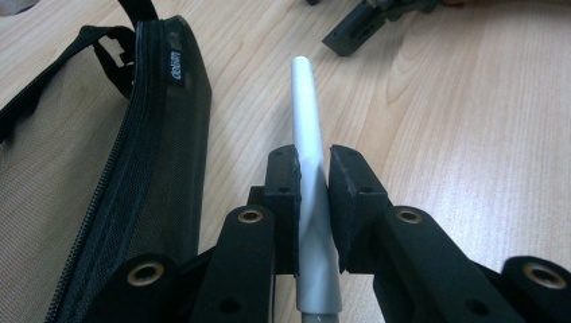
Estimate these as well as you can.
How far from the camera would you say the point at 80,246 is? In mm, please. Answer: 86 millimeters
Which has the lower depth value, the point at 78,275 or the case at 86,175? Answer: the point at 78,275
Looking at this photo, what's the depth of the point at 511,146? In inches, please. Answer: 7.0 inches
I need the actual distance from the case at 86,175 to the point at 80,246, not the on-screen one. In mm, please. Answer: 126 millimeters
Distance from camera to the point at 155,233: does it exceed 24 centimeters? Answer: no
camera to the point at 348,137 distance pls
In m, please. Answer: 0.189 meters
